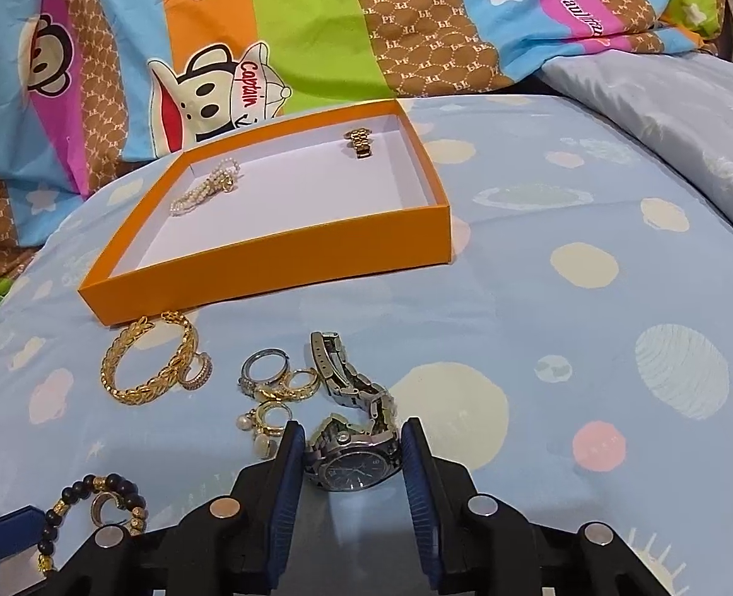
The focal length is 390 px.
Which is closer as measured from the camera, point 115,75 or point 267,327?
point 267,327

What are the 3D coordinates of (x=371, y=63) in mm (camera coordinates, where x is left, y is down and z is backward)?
(-8, -308, -446)

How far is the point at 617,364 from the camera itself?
126 mm

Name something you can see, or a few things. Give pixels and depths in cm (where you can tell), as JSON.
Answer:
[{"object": "light blue bedspread", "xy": [603, 324], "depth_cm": 14.1}, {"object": "striped cartoon quilt", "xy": [289, 8], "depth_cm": 43.1}, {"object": "orange box", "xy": [263, 273], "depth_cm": 18.3}, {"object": "silver watch", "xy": [352, 459], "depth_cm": 11.3}, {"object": "small hoop", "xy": [195, 372]}, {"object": "black bead bracelet", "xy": [127, 488]}]

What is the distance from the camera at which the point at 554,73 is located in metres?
0.365

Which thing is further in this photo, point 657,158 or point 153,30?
point 153,30

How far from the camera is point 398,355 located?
151 mm

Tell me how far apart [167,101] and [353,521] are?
0.582m

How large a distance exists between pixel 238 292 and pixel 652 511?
20.1 centimetres

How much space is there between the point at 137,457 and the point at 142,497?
0.021m

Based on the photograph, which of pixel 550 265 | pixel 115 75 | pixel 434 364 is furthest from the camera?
pixel 115 75

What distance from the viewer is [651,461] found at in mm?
97

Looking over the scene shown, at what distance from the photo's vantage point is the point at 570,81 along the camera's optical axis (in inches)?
13.33

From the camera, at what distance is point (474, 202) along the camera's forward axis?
0.221m

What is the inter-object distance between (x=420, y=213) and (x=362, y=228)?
2.6cm

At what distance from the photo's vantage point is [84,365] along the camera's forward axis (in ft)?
0.611

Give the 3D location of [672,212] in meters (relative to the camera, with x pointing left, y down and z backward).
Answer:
(-0.194, -0.060, -0.188)

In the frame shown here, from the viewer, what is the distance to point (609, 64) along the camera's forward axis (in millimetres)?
343
